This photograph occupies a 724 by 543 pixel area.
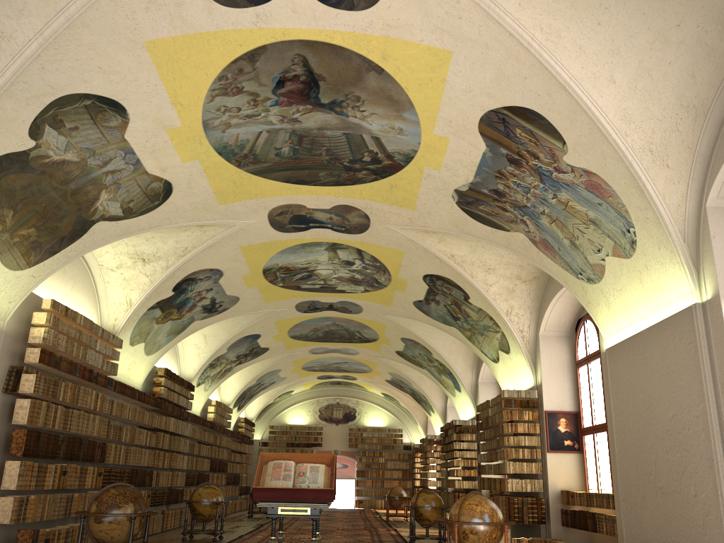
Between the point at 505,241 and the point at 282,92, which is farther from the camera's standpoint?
the point at 505,241

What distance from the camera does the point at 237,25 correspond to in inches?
337

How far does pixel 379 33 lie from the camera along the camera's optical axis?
8.61 meters

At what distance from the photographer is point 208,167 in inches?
473

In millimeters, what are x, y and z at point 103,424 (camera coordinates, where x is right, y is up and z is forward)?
(-6087, -3311, 14767)

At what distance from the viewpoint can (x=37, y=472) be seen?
11.7m

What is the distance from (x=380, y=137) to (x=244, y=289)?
30.6 feet

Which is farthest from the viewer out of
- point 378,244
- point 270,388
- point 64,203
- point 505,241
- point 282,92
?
point 270,388

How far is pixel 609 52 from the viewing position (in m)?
7.84

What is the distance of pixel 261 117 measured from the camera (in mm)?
10712

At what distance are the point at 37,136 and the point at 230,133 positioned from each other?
311 centimetres

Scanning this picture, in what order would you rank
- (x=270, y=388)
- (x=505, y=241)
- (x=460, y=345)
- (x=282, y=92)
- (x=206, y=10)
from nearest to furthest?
1. (x=206, y=10)
2. (x=282, y=92)
3. (x=505, y=241)
4. (x=460, y=345)
5. (x=270, y=388)

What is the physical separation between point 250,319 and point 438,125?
13.9 m

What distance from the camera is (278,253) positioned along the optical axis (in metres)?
17.0

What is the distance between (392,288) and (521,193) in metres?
8.60

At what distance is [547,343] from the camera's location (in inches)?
630

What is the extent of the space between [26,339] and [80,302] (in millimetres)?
2510

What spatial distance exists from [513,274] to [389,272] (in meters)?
3.81

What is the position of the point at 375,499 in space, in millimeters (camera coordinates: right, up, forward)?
(816, -13447, 39120)

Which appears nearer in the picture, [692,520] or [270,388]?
[692,520]

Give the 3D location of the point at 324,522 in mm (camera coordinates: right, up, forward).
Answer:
(-1448, -9141, 23996)

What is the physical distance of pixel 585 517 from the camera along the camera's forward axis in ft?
43.6

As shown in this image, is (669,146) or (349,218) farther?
(349,218)
